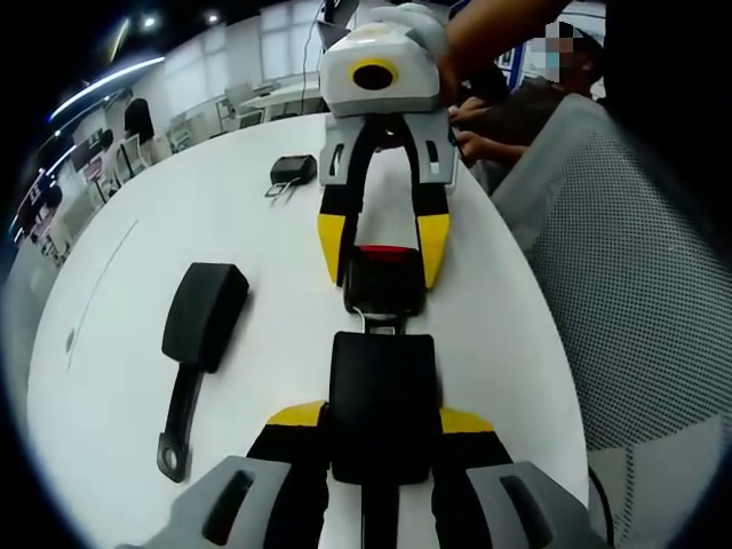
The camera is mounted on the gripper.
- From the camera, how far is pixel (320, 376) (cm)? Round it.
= 13
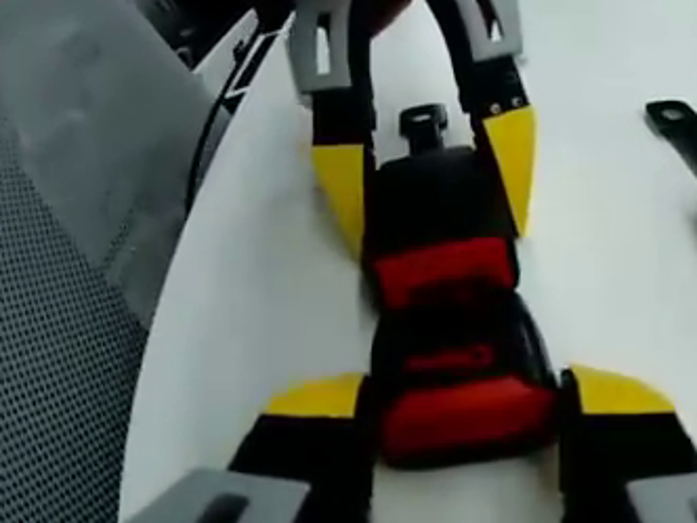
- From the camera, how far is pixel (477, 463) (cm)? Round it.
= 11
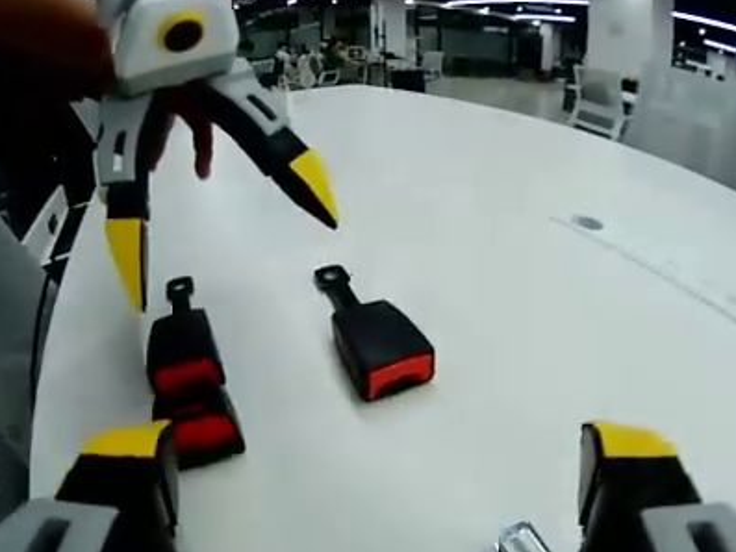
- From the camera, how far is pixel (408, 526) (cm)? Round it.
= 16
